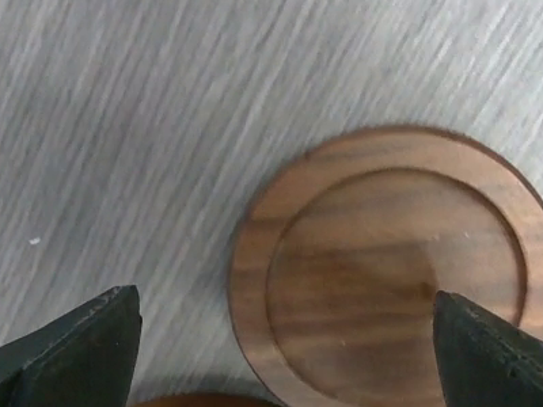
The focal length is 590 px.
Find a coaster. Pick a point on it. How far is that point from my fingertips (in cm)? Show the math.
Where the fingertips would meet: pixel (284, 302), depth: about 14.9 cm
Coaster: pixel (401, 217), depth: about 15.2 cm
Forward = object depth - fingertip depth = 15.2 - 14.9 = 0.3 cm
Right of the fingertips: about 3.0 cm
Down from the fingertips: about -2.1 cm
Distance = sqrt(forward^2 + right^2 + down^2) = sqrt(0.3^2 + 3.0^2 + (-2.1)^2) = 3.7 cm
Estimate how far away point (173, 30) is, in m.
0.146
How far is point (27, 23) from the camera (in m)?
0.146
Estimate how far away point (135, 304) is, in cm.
15.0
